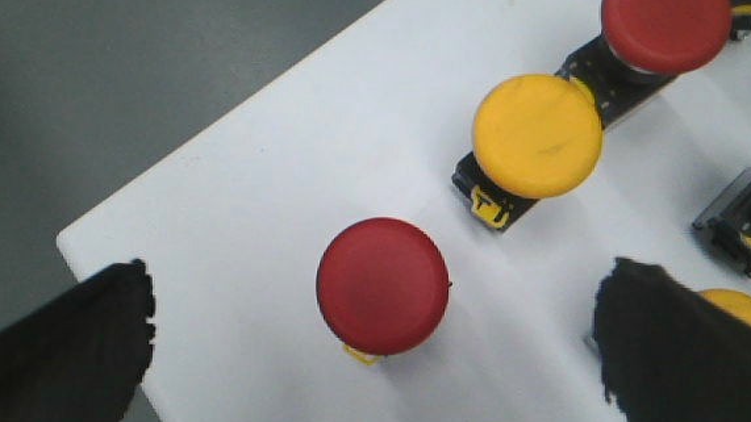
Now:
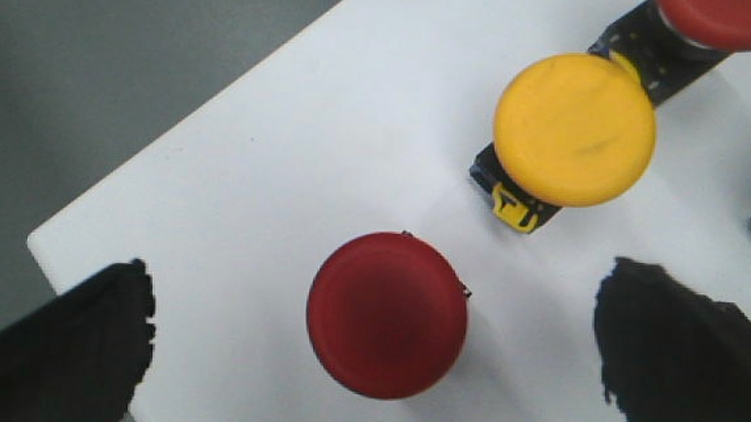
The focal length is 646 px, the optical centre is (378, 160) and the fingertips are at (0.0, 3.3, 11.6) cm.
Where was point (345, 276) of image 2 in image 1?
[350, 254]
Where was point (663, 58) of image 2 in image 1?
[612, 82]
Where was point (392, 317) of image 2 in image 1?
[388, 286]
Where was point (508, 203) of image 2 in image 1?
[484, 203]
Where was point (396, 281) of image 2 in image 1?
[392, 257]
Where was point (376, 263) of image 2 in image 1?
[376, 242]
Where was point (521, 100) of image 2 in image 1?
[494, 110]
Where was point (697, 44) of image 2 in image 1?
[638, 69]
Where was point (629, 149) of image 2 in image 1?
[580, 149]
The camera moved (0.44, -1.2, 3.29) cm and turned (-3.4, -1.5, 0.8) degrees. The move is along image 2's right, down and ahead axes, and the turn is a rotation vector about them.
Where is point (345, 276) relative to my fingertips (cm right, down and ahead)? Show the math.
Match in image 1: (350, 254)
Lens distortion: small
With the camera's turn undone = (350, 254) rotated by (3.4, 1.5, -0.8) degrees = (368, 215)
Disparity in y = 215 - 276 = -61 px
Pixels from centre = 215 - 160 = 55 px
Depth = (focal length * move down - pixels from centre * move ahead) / disparity = (646 * (-1.2) - 55 * 3.29) / (-61) = (-775.2 - 180.95) / (-61) = -956.15 / (-61) = 15.7 cm
Right of the camera = (x - centre x) * depth / focal length = (345 - 378) * 15.7 / 646 = -0.8 cm
Down from the camera = (y - centre y) * depth / focal length = (276 - 160) * 15.7 / 646 = 2.8 cm
From the fingertips = (right, down, depth) - fingertips = (-0.8, 2.8, 15.7) - (0.0, 3.3, 11.6) = (-0.8, -0.5, 4.1) cm
If I closed now, would that point be between the fingertips? no
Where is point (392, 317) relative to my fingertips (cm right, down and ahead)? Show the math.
Match in image 1: (388, 286)
Lens distortion: small
With the camera's turn undone = (388, 286) rotated by (3.4, 1.5, -0.8) degrees = (406, 246)
Disparity in y = 246 - 317 = -71 px
Pixels from centre = 246 - 160 = 86 px
Depth = (focal length * move down - pixels from centre * move ahead) / disparity = (646 * (-1.2) - 86 * 3.29) / (-71) = (-775.2 - 282.94) / (-71) = -1058.14 / (-71) = 14.9 cm
Right of the camera = (x - centre x) * depth / focal length = (392 - 378) * 14.9 / 646 = 0.3 cm
Down from the camera = (y - centre y) * depth / focal length = (317 - 160) * 14.9 / 646 = 3.6 cm
From the fingertips = (right, down, depth) - fingertips = (0.3, 3.6, 14.9) - (0.0, 3.3, 11.6) = (0.3, 0.3, 3.3) cm
If I closed now, would that point be between the fingertips? no
